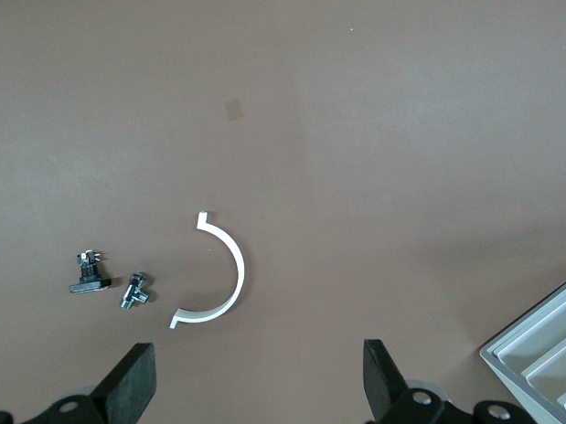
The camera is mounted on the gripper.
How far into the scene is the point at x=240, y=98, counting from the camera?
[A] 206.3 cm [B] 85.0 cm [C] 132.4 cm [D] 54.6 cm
D
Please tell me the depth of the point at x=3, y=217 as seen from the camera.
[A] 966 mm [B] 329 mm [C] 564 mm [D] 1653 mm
C
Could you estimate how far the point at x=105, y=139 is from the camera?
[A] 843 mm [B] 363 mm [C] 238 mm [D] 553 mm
D
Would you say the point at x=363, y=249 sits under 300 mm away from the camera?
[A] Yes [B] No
B
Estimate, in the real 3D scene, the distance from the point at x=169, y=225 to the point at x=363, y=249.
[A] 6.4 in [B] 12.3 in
B
